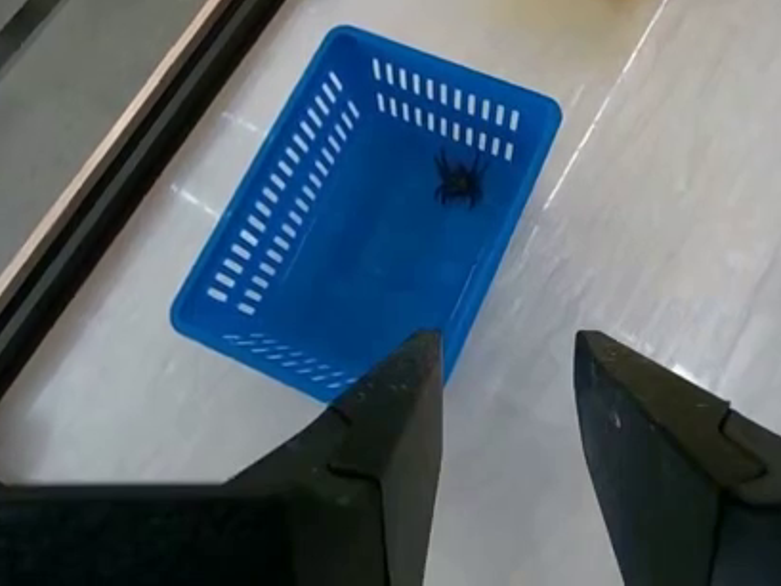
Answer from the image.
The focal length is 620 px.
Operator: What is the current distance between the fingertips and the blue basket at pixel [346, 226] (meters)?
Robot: Roughly 0.214 metres
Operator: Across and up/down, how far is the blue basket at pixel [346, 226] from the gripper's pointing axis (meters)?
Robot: 0.065 metres left, 0.040 metres down
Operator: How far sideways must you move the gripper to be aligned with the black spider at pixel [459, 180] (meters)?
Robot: 0.008 metres left
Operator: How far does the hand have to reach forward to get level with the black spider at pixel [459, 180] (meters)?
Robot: Roughly 0.208 metres
